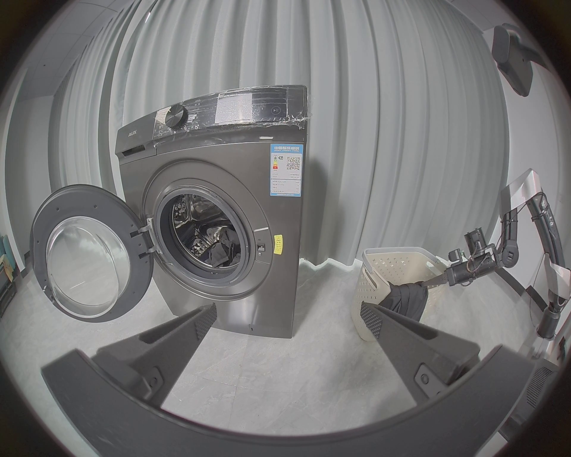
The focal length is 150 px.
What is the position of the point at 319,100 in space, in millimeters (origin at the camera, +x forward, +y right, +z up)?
(681, 186, 694)

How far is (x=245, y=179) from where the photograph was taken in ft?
1.06

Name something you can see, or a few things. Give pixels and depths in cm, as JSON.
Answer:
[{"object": "machine", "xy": [238, 178], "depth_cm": 32.5}]

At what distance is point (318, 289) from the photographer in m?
0.86

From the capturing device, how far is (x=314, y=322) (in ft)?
2.17

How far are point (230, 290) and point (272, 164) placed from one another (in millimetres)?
407

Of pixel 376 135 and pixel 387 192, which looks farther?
pixel 387 192

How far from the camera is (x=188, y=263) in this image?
49.8 cm

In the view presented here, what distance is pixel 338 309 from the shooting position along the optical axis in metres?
0.73

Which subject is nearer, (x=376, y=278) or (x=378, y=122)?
(x=376, y=278)

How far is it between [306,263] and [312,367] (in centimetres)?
69.3

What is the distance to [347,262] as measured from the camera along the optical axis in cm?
104.1

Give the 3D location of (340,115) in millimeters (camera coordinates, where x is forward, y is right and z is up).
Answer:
(695, 298, 606)

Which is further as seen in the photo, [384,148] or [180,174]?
[384,148]

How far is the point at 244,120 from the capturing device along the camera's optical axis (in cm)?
26.5

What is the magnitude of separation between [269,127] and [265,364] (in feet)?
2.49

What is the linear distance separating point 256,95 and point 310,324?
847mm

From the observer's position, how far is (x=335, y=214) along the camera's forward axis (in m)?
0.97
